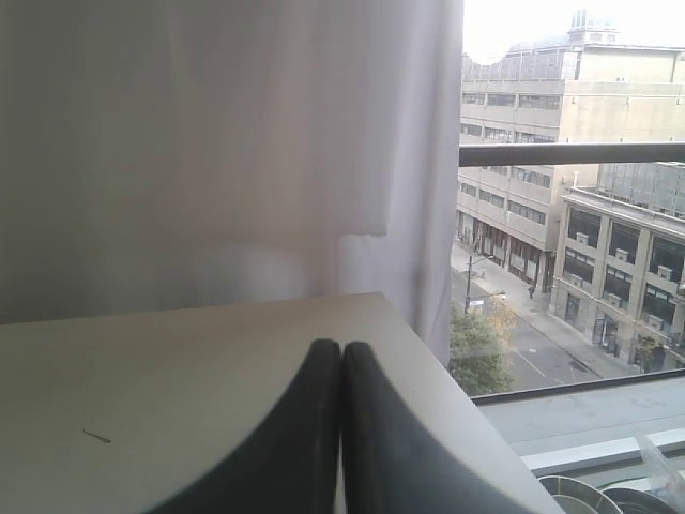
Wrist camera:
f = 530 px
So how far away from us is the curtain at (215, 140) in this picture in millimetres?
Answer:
672 millimeters
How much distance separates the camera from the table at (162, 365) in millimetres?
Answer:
596 millimeters
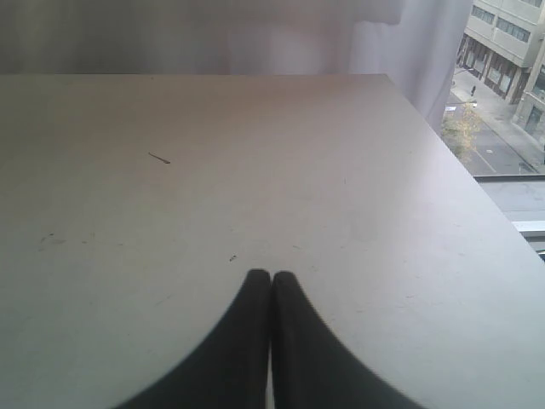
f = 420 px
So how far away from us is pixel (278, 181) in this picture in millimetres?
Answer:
442 millimeters
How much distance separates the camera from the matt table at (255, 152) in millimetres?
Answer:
492 millimeters
